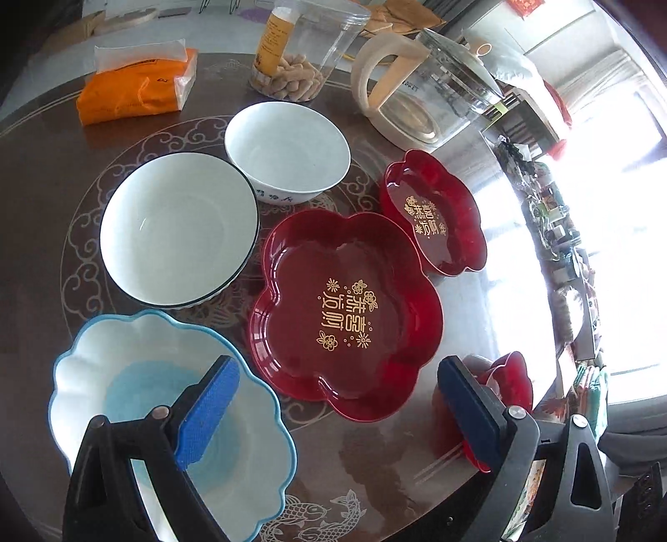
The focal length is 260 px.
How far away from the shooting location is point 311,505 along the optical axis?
174mm

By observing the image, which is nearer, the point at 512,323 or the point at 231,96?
the point at 231,96

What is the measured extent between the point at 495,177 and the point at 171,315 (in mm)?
685

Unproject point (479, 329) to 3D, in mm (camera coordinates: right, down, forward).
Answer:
(203, 61, 324)

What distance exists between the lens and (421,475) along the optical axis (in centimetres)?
22.9

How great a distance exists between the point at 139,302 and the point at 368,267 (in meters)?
0.200

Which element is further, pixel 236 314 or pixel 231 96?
pixel 231 96

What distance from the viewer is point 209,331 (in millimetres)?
135

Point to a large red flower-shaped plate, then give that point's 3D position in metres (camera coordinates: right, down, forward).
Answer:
[346, 313], at (0.008, 0.024, 0.231)

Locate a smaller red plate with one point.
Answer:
(434,217)

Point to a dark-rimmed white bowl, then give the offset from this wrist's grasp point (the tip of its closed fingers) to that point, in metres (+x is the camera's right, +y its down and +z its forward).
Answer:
(175, 229), offset (-0.122, -0.078, 0.033)

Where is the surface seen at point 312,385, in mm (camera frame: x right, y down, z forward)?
(-19, 78, 191)

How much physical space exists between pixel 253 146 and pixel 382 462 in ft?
1.098

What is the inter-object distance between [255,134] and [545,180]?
45.27 inches

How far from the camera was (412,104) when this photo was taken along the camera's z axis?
0.285 meters

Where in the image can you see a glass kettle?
[430, 96]

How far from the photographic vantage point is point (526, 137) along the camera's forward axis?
79.01 inches

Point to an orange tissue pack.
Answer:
(134, 92)

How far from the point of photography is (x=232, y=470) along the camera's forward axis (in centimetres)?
15.0

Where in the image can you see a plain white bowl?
(288, 150)

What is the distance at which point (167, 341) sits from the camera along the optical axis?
5.40 inches

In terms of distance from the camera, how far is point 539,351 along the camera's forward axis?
1.363ft

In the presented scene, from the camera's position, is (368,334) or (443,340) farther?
(443,340)
